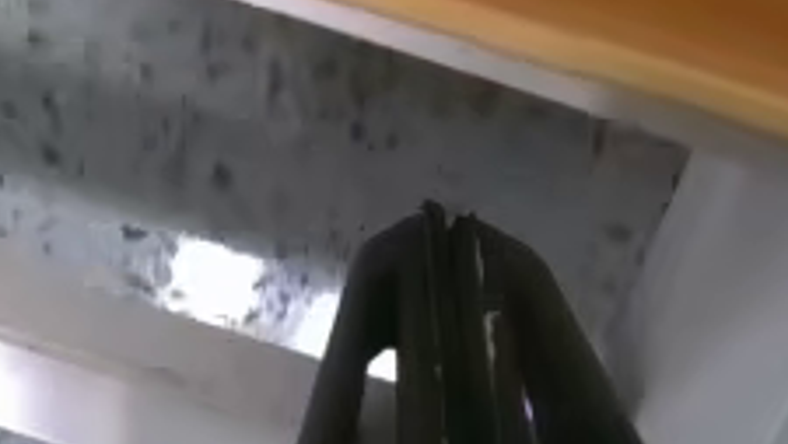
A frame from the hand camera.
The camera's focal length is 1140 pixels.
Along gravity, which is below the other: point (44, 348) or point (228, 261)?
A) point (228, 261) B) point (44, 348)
A
